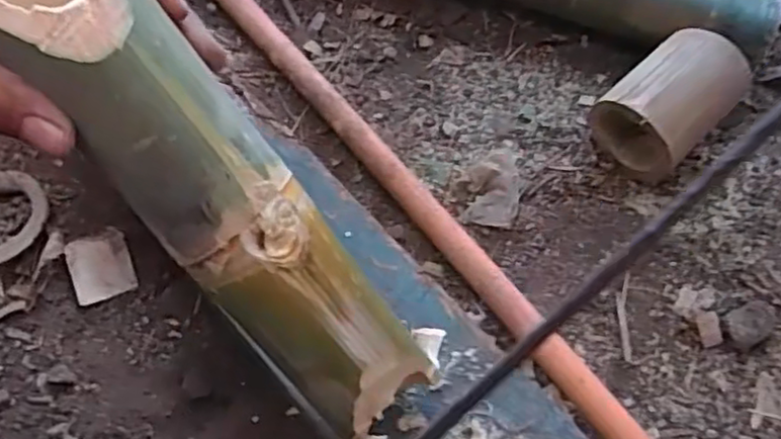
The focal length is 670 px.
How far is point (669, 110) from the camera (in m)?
0.445
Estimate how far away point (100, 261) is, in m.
0.454
